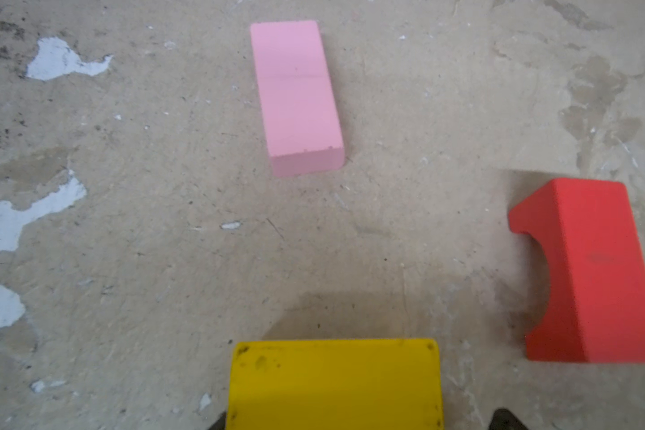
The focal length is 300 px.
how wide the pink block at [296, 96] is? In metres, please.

0.029 metres

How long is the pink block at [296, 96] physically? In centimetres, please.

6.2 centimetres

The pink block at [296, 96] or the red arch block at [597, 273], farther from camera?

The pink block

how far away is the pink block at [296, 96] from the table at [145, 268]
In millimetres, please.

84 millimetres

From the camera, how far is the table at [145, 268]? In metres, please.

0.111 metres

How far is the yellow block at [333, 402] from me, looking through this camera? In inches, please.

3.2 inches

